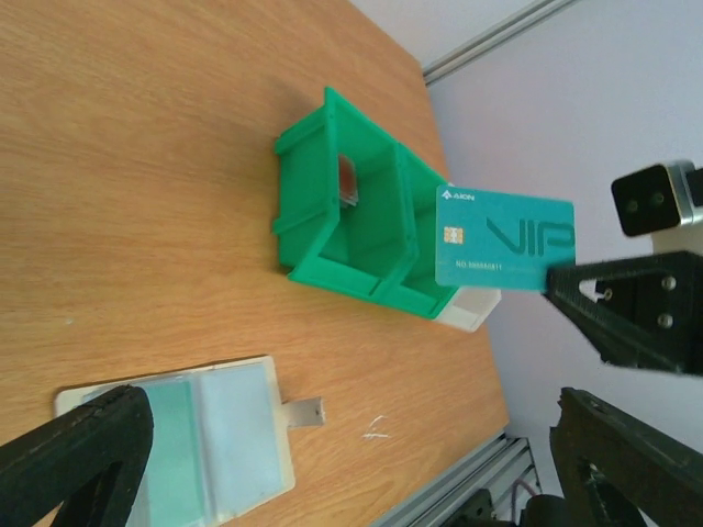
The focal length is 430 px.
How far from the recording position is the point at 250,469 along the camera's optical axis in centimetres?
30.8

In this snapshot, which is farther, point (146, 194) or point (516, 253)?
point (146, 194)

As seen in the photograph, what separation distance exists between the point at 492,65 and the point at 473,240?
72.5 cm

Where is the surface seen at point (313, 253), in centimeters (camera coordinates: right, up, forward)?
(-2.9, 0.6, 36.1)

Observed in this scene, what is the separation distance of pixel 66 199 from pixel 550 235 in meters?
0.29

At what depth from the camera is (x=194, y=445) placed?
280mm

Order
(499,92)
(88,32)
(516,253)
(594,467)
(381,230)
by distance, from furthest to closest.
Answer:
(499,92)
(381,230)
(88,32)
(516,253)
(594,467)

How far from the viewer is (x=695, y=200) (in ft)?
0.81

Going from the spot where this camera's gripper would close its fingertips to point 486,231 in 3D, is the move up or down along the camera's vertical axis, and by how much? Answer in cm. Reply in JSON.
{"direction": "up", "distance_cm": 4.9}

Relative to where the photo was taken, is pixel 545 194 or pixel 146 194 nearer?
pixel 146 194

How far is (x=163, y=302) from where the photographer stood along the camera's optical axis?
0.978 ft

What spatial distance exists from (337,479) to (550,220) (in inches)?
11.21

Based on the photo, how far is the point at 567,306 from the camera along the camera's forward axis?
23.3cm

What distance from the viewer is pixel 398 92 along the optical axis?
73.7cm

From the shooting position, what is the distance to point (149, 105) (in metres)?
0.34

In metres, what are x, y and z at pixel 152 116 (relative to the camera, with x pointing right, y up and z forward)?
(-0.153, 0.112, 0.334)

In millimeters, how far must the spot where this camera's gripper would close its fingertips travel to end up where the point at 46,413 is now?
216

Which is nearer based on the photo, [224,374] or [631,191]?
[631,191]

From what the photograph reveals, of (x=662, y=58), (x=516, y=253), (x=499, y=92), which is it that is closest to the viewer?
(x=516, y=253)

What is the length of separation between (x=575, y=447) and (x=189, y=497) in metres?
0.26

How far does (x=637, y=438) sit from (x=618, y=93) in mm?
784

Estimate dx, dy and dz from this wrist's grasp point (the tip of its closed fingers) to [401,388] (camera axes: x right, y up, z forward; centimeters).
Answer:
(6.1, -11.3, 39.8)

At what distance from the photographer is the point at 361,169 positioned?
0.50m

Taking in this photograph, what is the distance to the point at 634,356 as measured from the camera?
0.23 meters

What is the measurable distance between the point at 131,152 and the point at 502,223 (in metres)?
0.26

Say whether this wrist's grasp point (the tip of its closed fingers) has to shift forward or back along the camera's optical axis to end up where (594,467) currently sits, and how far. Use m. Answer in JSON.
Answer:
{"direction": "back", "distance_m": 0.018}

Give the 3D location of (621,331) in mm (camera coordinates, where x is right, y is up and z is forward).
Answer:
(146, -38, 227)
